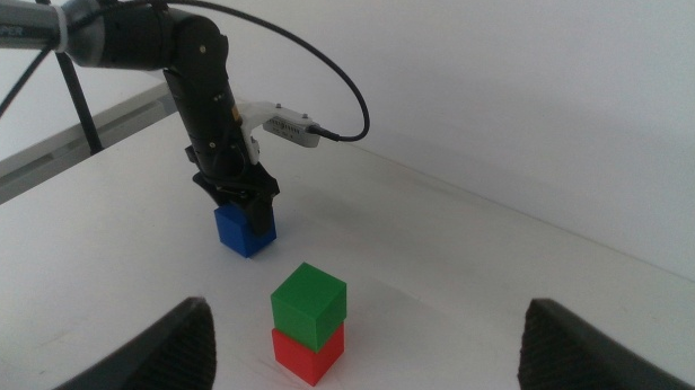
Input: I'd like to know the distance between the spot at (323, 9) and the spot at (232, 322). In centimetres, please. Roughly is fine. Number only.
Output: 43
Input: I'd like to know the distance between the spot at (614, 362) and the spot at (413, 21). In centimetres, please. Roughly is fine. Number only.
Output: 60
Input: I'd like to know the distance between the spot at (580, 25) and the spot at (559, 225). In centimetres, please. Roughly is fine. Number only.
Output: 26
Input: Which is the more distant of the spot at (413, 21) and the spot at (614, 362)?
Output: spot at (413, 21)
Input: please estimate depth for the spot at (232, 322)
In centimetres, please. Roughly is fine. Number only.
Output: 56
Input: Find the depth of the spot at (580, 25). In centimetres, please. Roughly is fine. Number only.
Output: 53
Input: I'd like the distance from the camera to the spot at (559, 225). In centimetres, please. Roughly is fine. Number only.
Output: 67
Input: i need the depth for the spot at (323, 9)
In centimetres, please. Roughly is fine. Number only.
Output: 71
